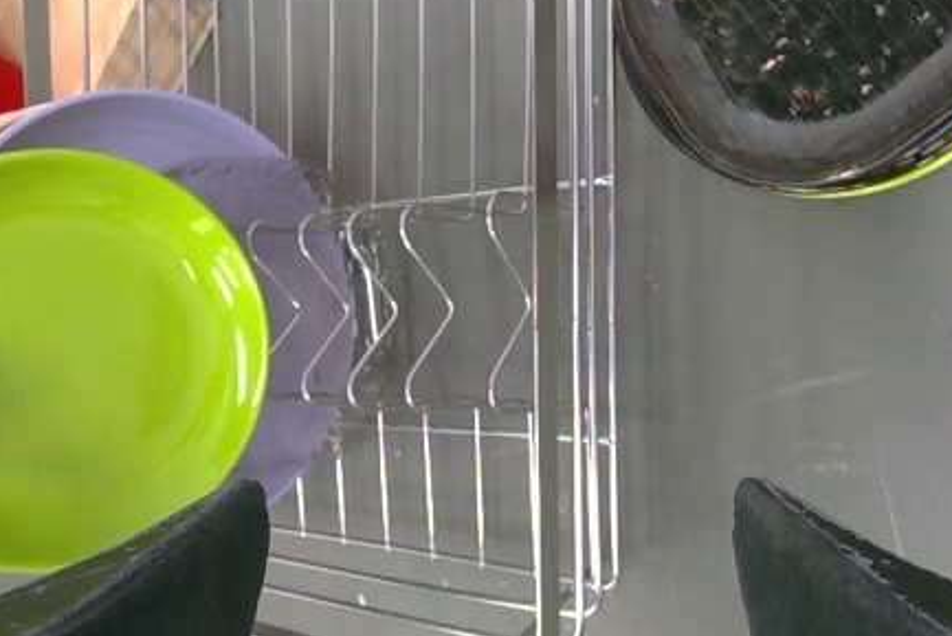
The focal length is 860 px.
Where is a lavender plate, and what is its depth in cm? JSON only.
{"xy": [245, 190], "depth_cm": 40.0}
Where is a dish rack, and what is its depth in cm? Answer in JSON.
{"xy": [412, 36], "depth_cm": 43.8}
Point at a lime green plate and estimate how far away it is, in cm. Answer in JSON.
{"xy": [53, 284], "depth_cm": 30.8}
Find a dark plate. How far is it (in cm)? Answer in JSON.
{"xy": [836, 9], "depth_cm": 30.4}
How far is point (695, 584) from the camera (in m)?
0.372
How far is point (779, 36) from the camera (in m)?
0.314
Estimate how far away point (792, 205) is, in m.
0.340
